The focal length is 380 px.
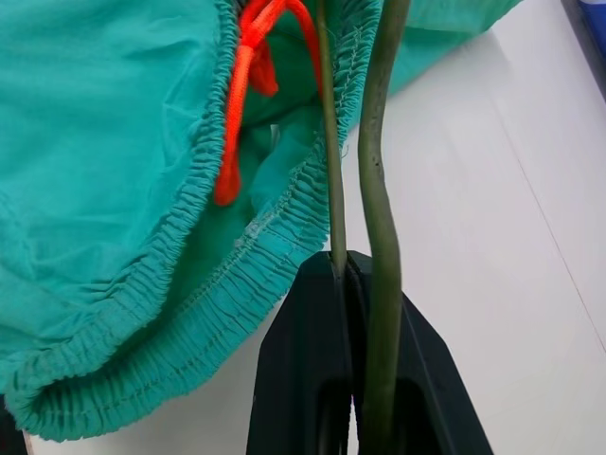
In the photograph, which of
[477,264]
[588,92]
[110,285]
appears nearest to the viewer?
[110,285]

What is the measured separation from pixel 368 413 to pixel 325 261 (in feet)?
0.104

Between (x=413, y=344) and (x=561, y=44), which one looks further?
(x=561, y=44)

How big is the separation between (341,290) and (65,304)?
0.062 metres

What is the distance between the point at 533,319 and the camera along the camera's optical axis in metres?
0.291

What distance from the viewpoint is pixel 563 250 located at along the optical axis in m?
0.330

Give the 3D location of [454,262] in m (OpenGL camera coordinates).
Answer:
(0.112, -0.025, -0.269)

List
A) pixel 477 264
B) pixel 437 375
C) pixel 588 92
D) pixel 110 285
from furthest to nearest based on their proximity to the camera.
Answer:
pixel 588 92 → pixel 477 264 → pixel 110 285 → pixel 437 375

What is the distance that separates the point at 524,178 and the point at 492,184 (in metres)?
0.044

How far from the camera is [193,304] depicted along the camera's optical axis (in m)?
0.093

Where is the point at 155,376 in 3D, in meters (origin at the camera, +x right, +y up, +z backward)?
(-0.034, -0.035, -0.088)

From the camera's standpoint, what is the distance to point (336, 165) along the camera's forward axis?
8.6cm

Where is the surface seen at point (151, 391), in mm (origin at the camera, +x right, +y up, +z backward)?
(-35, -38, -87)

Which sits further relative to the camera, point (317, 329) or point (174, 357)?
point (174, 357)

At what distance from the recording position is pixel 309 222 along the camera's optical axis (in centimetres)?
9.7

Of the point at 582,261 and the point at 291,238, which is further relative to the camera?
the point at 582,261

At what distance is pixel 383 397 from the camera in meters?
0.060

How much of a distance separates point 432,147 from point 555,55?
0.253 meters

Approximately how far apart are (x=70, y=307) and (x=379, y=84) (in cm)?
8.0

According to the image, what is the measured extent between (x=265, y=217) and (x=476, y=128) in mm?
284

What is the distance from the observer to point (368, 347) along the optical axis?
64 mm

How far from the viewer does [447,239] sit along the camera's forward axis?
27.1 cm

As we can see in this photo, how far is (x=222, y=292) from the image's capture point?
93mm
